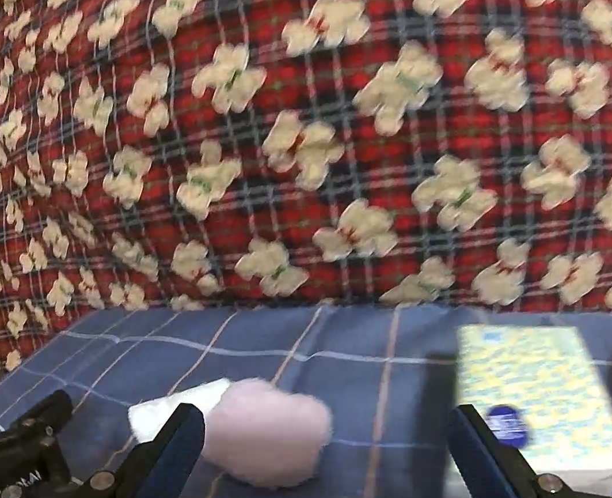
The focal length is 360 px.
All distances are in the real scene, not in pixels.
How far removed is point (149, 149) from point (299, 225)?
189mm

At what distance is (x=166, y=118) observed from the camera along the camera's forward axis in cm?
33.8

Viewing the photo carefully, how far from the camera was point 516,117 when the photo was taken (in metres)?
0.270

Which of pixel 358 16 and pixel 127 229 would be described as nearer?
pixel 358 16

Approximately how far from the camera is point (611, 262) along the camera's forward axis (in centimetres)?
29.1

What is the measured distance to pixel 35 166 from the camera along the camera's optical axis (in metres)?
0.401

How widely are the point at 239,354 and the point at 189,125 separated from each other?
0.234m

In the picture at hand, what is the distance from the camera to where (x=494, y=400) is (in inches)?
5.83

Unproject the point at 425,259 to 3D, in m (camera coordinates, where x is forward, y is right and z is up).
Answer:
(0.341, 0.119, -0.008)

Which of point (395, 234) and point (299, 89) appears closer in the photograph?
point (299, 89)

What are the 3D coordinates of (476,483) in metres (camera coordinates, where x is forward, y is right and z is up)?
(0.074, 0.047, -0.063)

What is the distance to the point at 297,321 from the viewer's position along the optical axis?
14.33 inches

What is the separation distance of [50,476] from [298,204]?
0.300 m

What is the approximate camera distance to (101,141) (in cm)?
36.8

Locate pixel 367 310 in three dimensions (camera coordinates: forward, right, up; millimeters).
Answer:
(364, 64, -64)

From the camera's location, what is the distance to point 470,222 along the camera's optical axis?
31.6 centimetres

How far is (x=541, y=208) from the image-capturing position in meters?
0.294

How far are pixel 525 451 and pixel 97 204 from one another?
486 millimetres

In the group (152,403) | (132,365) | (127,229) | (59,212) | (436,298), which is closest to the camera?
(152,403)

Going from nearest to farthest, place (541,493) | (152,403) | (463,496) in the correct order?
(541,493)
(463,496)
(152,403)

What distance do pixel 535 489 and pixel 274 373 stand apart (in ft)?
0.811

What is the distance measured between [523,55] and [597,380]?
0.279 m
